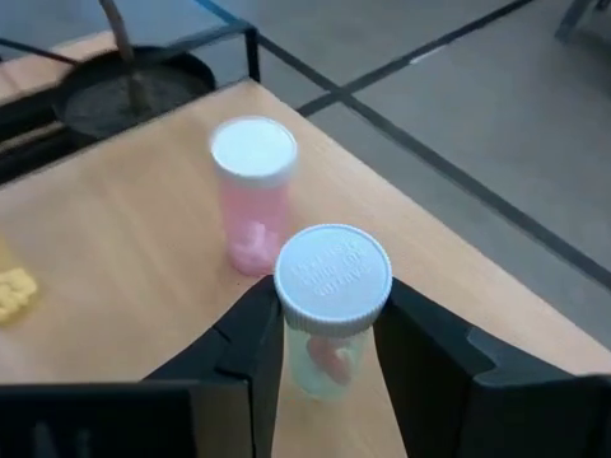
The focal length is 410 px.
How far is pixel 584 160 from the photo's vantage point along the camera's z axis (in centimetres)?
177.1

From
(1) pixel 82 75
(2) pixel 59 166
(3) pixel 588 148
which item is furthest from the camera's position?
(3) pixel 588 148

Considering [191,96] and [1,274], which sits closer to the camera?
[1,274]

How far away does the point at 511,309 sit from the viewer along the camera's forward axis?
17.1 centimetres

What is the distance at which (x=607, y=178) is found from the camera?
5.622 feet

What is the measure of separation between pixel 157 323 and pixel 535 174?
1.852m

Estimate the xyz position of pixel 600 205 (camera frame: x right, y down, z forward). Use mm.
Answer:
(1143, -91, 1613)

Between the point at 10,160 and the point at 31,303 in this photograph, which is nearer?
the point at 31,303

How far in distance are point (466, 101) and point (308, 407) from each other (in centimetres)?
210.8

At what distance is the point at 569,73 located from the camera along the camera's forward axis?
2192mm

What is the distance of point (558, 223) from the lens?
1543mm

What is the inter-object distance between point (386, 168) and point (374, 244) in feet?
5.290

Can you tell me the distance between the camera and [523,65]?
2213 mm

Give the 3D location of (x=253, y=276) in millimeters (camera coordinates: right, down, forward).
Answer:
(-21, 19, 169)

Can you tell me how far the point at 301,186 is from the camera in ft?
0.664

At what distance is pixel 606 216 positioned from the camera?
158.3cm

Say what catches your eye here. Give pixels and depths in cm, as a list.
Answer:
- pink bottle (253,191): 12.9 cm
- white cap (331,275): 8.8 cm

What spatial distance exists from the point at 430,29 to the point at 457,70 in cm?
42.4
